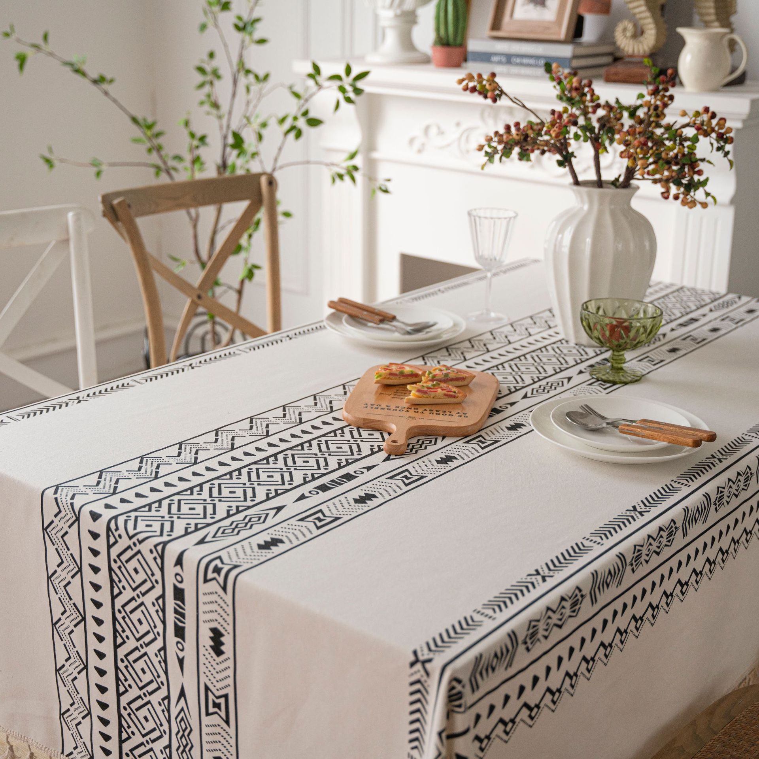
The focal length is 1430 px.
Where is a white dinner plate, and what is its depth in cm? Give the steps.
Location: (610, 456)
Edges: (533, 427), (707, 452)
Span in pixels = √((707 - 533)² + (452 - 427)²) = 176 px
Physical span ≈ 24.1 cm
Distance from the camera = focal length × physical span / span in pixels = 1430 × 24.1 / 176 = 195.8 cm
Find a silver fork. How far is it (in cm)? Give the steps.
Location: (654, 424)
Edges: (580, 408), (715, 436)
Span in pixels = √((715 - 580)² + (436 - 408)²) = 138 px
Physical span ≈ 18.7 cm
Distance from the camera = focal length × physical span / span in pixels = 1430 × 18.7 / 138 = 193.8 cm
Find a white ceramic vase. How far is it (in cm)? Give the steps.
Location: (597, 254)
Edges: (566, 338), (621, 190)
Span in pixels = √((621 - 566)² + (338 - 190)²) = 158 px
Physical span ≈ 25.9 cm
Distance from the camera = focal length × physical span / span in pixels = 1430 × 25.9 / 158 = 234.4 cm
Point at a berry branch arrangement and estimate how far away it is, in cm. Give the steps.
Location: (614, 131)
Edges: (461, 88), (730, 159)
Span in pixels = √((730 - 461)² + (159 - 88)²) = 278 px
Physical span ≈ 43.4 cm
Distance from the camera = focal length × physical span / span in pixels = 1430 × 43.4 / 278 = 223.2 cm
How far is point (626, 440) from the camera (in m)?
1.969
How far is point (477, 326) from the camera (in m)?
2.511
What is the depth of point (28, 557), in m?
1.860
